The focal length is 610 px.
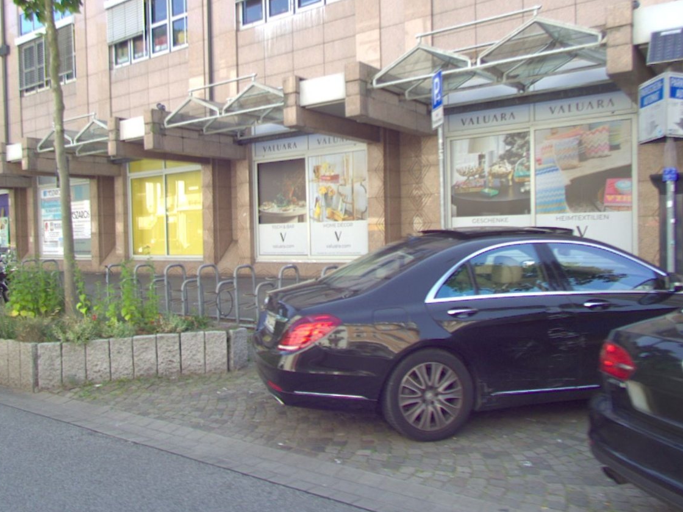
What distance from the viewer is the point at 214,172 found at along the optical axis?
1689cm

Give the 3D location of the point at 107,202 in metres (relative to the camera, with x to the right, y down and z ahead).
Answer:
(-7.98, -1.77, 19.97)

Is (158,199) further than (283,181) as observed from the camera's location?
Yes

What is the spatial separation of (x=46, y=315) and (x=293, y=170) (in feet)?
28.9

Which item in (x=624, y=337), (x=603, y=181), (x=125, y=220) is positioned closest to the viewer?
(x=624, y=337)

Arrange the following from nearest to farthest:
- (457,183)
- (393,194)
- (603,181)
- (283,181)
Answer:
(603,181)
(457,183)
(393,194)
(283,181)

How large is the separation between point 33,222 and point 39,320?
17.3 meters

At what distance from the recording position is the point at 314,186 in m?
15.2

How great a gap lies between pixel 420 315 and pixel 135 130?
11.1 m

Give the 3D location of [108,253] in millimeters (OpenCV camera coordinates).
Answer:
(-7950, -81, 20014)

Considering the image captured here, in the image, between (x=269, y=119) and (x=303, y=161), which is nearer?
(x=269, y=119)

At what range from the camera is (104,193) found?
19.8 meters

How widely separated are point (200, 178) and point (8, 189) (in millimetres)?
9622

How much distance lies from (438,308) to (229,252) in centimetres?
1320

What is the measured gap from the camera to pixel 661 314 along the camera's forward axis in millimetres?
3346

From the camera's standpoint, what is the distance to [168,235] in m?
18.4

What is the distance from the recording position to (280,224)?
15890 mm

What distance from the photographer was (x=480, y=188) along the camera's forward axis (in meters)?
13.1

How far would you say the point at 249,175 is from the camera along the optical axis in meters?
16.0

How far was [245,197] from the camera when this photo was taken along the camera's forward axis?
52.9ft

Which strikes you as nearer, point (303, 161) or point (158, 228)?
point (303, 161)

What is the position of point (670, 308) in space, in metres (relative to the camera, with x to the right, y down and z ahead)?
(1.68, 0.26, 3.38)

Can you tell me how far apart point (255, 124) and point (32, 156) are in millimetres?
7339
